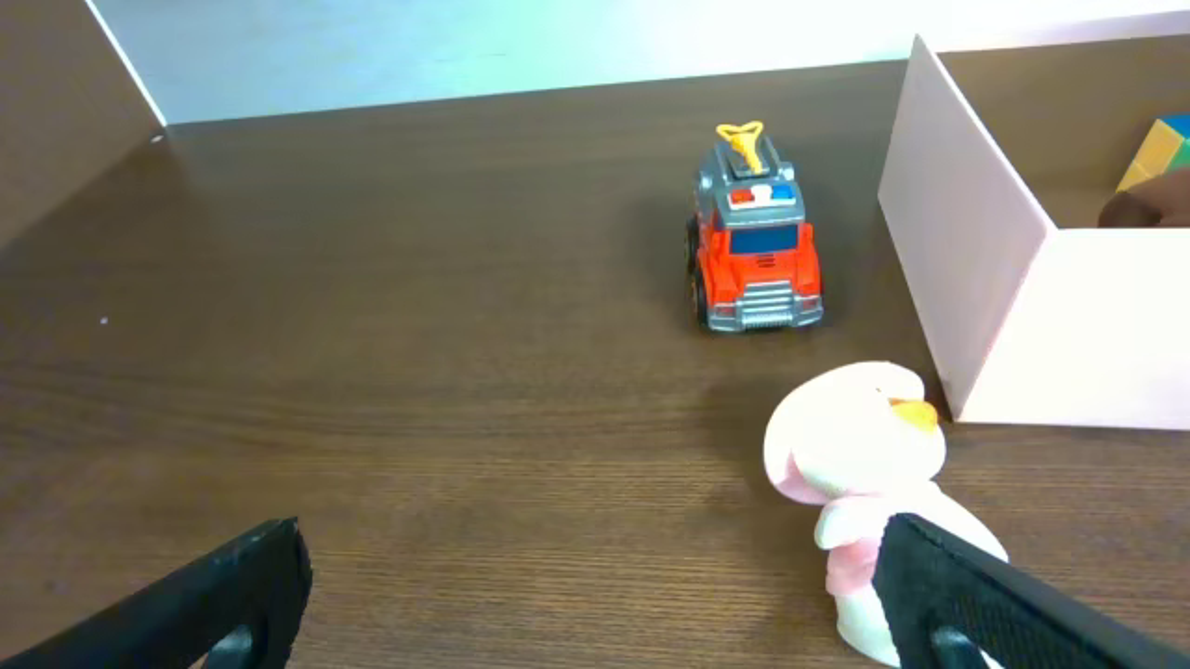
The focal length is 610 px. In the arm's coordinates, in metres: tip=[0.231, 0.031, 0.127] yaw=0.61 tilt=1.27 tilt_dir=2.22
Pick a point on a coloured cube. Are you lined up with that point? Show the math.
Coloured cube: at (1163, 155)
Spot straight below the gripper: below the image
Error right in the image ≈ 0.288 m
Error up in the image ≈ 0.254 m
Image right, in the arm's axes = (cos(yaw), sin(yaw)) = (cos(0.61), sin(0.61)) = (0.820, 0.573)
Image up, in the arm's axes = (-sin(yaw), cos(yaw)) = (-0.573, 0.820)
Move = error right × image right + error up × image up = 0.288 × (0.820, 0.573) + 0.254 × (-0.573, 0.820) = (0.091, 0.373) m
New position = tip + move = (0.231, 0.031) + (0.091, 0.373) = (0.322, 0.404) m
Distance to move = √(0.091² + 0.373²) = 0.384 m
Lined up (within 0.02 m)? 0.384 ≥ 0.02, so no
